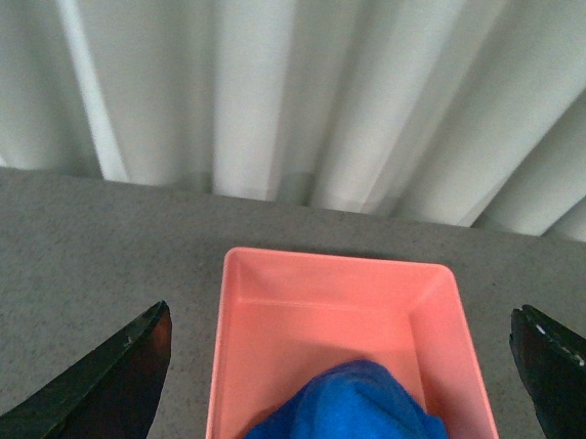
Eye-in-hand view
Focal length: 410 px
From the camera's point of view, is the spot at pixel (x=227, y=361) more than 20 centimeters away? Yes
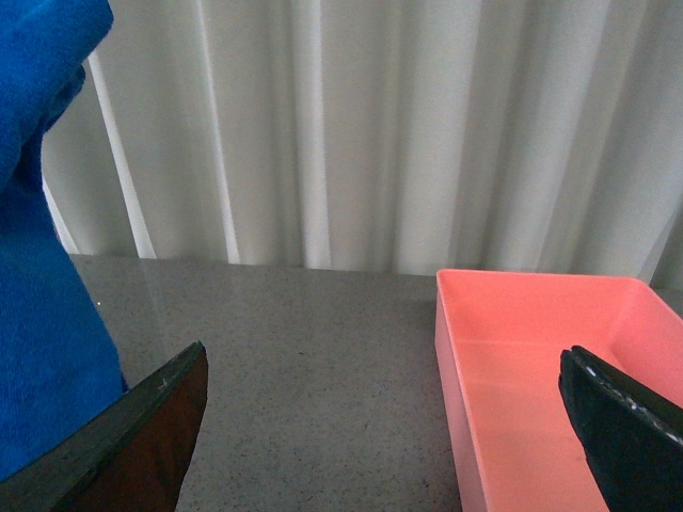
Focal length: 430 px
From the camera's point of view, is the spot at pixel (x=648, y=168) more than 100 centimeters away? No
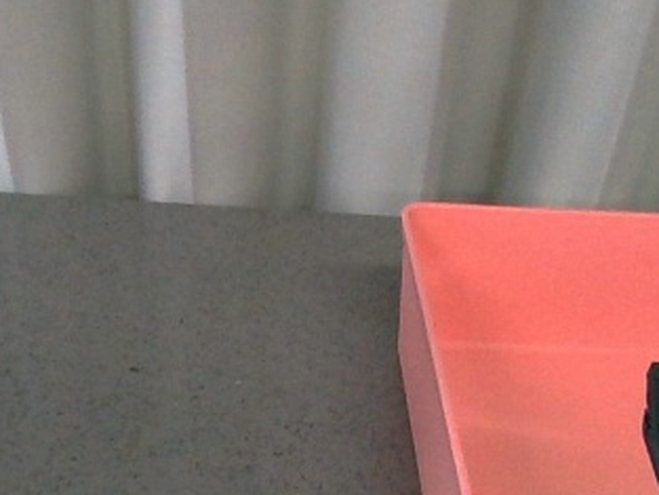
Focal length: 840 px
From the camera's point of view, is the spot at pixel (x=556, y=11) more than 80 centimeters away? No
